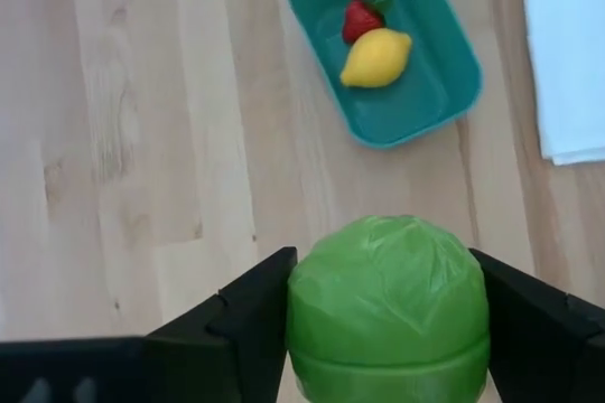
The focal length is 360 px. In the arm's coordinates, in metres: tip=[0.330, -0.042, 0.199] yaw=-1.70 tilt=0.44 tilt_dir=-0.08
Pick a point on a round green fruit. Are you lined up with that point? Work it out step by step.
Round green fruit: at (389, 302)
Spot straight below the gripper: (384, 268)
Gap right in the image ≈ -0.001 m
Gap up in the image ≈ -0.004 m
Image right, in the arm's axes = (cos(yaw), sin(yaw)) = (cos(-1.70), sin(-1.70)) = (-0.129, -0.992)
Image up, in the arm's axes = (-sin(yaw), cos(yaw)) = (0.992, -0.129)
Move = gap right * image right + gap up * image up = -0.001 * (-0.129, -0.992) + (-0.004) * (0.992, -0.129) = (-0.004, 0.002) m
Goal = tip + move = (0.330, -0.042) + (-0.004, 0.002) = (0.326, -0.040) m
Distance to move = sqrt((-0.004)^2 + 0.002^2) = 0.004 m
Lined up (within 0.02 m)? 0.004 < 0.02, so yes
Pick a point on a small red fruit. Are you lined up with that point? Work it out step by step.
Small red fruit: at (360, 20)
Spot straight below the gripper: (384, 268)
Gap right in the image ≈ -0.007 m
Gap up in the image ≈ 0.183 m
Image right, in the arm's axes = (cos(yaw), sin(yaw)) = (cos(-1.70), sin(-1.70)) = (-0.129, -0.992)
Image up, in the arm's axes = (-sin(yaw), cos(yaw)) = (0.992, -0.129)
Move = gap right * image right + gap up * image up = -0.007 * (-0.129, -0.992) + 0.183 * (0.992, -0.129) = (0.182, -0.017) m
Goal = tip + move = (0.330, -0.042) + (0.182, -0.017) = (0.512, -0.059) m
Distance to move = sqrt(0.182^2 + (-0.017)^2) = 0.183 m
Lined up (within 0.02 m)? 0.183 >= 0.02, so no
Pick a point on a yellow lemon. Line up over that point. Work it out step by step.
Yellow lemon: at (375, 59)
Spot straight below the gripper: (384, 268)
Gap right in the image ≈ 0.005 m (as if seen from straight overhead; perspective puts the point's pixel left of the landing spot)
Gap up in the image ≈ 0.145 m
Image right, in the arm's axes = (cos(yaw), sin(yaw)) = (cos(-1.70), sin(-1.70)) = (-0.129, -0.992)
Image up, in the arm's axes = (-sin(yaw), cos(yaw)) = (0.992, -0.129)
Move = gap right * image right + gap up * image up = 0.005 * (-0.129, -0.992) + 0.145 * (0.992, -0.129) = (0.143, -0.024) m
Goal = tip + move = (0.330, -0.042) + (0.143, -0.024) = (0.473, -0.066) m
Distance to move = sqrt(0.143^2 + (-0.024)^2) = 0.145 m
Lined up to begin with (within 0.02 m)? 0.145 >= 0.02, so no
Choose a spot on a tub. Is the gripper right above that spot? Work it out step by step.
Tub: at (439, 101)
Spot straight below the gripper: (384, 268)
Gap right in the image ≈ 0.060 m
Gap up in the image ≈ 0.125 m
Image right, in the arm's axes = (cos(yaw), sin(yaw)) = (cos(-1.70), sin(-1.70)) = (-0.129, -0.992)
Image up, in the arm's axes = (-sin(yaw), cos(yaw)) = (0.992, -0.129)
Move = gap right * image right + gap up * image up = 0.060 * (-0.129, -0.992) + 0.125 * (0.992, -0.129) = (0.116, -0.076) m
Goal = tip + move = (0.330, -0.042) + (0.116, -0.076) = (0.446, -0.118) m
Distance to move = sqrt(0.116^2 + (-0.076)^2) = 0.139 m
Lined up (within 0.02 m)? 0.139 >= 0.02, so no
